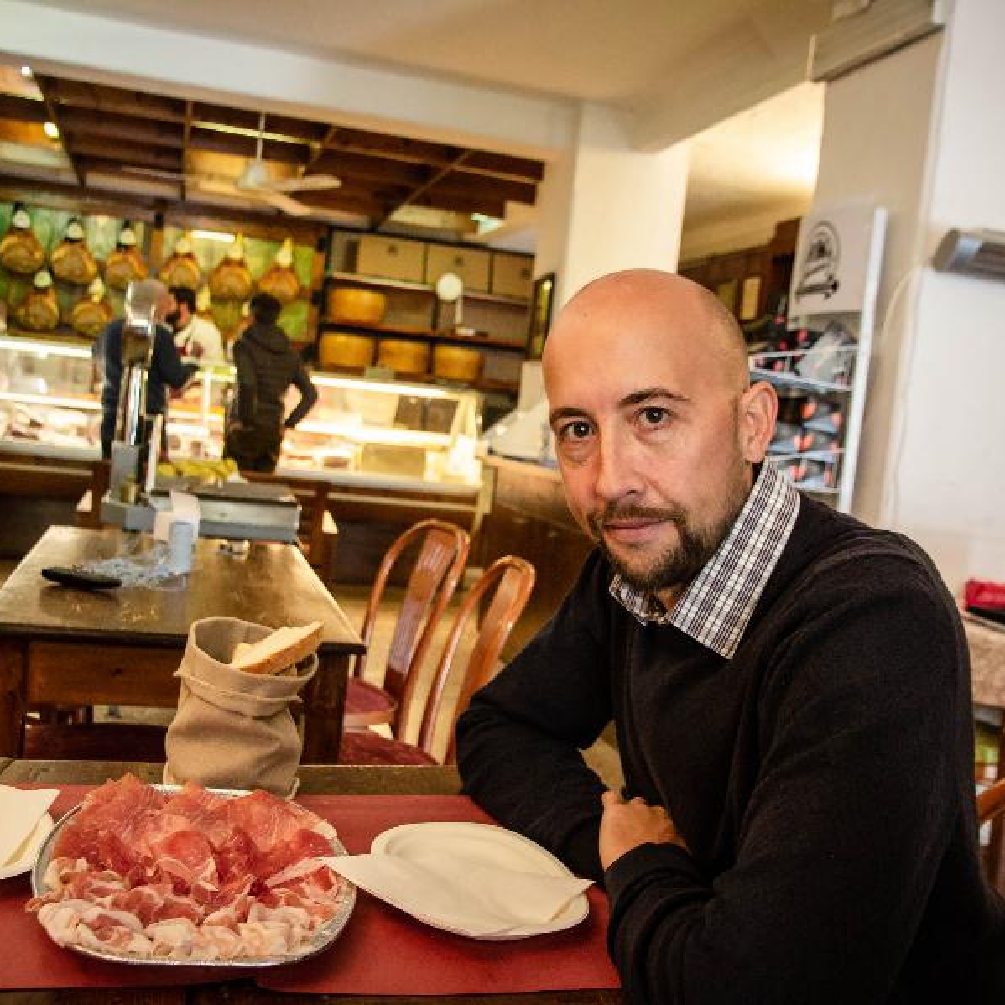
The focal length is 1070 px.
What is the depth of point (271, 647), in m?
1.213
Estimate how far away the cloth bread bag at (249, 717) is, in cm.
119.1
